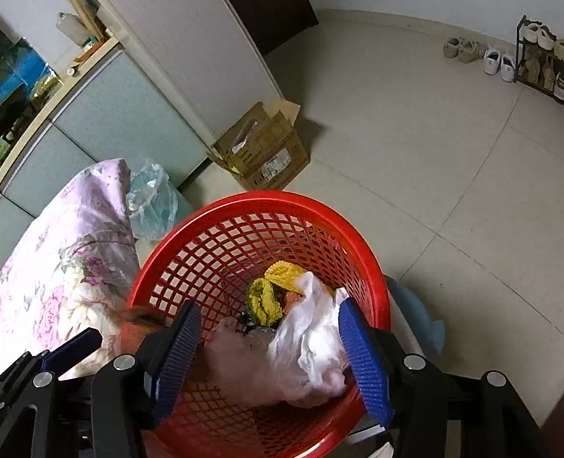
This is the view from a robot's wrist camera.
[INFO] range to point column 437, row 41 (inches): 49
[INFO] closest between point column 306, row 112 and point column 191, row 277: point column 191, row 277
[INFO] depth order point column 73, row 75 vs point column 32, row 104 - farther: point column 32, row 104
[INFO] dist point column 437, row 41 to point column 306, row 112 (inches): 36
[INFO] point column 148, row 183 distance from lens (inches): 41
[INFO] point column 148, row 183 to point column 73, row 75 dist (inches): 21
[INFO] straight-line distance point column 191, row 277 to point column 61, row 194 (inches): 13
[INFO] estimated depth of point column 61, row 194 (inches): 15
